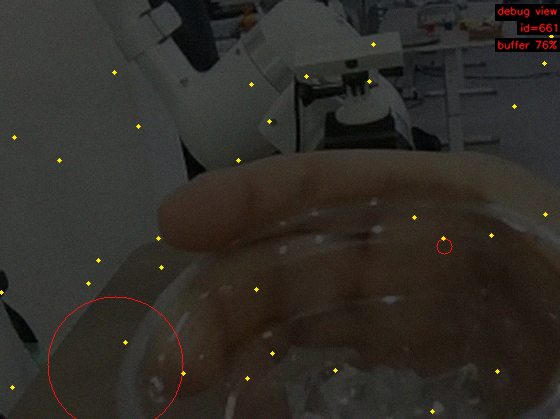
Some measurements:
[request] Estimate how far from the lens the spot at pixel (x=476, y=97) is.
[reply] 431 cm
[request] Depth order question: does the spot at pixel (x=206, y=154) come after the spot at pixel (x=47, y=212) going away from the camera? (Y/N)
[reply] N
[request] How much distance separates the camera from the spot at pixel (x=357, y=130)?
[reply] 50 cm
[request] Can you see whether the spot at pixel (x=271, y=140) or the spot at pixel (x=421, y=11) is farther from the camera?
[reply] the spot at pixel (x=421, y=11)
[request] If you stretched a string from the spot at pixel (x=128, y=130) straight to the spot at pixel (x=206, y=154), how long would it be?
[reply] 117 cm
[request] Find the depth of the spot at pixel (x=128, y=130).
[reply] 174 cm
